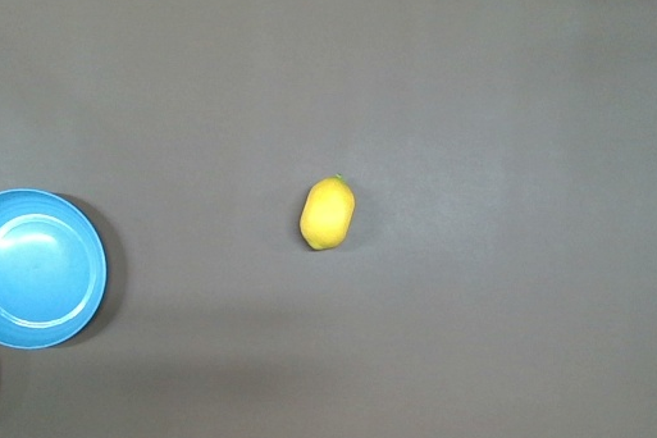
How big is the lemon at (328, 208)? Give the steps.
Physical span: about 8.9 cm
Edges: (315, 249), (340, 176)
Span in the image = sqrt((340 - 315)^2 + (249 - 176)^2) = 77 px
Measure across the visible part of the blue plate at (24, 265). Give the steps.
Physical span: about 19.5 cm
Edges: (25, 190), (25, 347)
Span in the image = 347 - 190 = 157 px
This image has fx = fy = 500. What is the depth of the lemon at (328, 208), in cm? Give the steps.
Depth = focal length * physical span / span in the image = 500 * 8.9 / 77 = 57.8 cm
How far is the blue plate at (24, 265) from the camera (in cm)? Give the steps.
Depth = focal length * physical span / span in the image = 500 * 19.5 / 157 = 62.1 cm
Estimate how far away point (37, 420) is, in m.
0.64
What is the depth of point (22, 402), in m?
0.64
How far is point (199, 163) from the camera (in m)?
0.62
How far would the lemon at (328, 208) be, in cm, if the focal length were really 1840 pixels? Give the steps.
Depth = focal length * physical span / span in the image = 1840 * 8.9 / 77 = 212.7 cm
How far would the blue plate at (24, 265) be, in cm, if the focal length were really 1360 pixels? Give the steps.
Depth = focal length * physical span / span in the image = 1360 * 19.5 / 157 = 168.9 cm
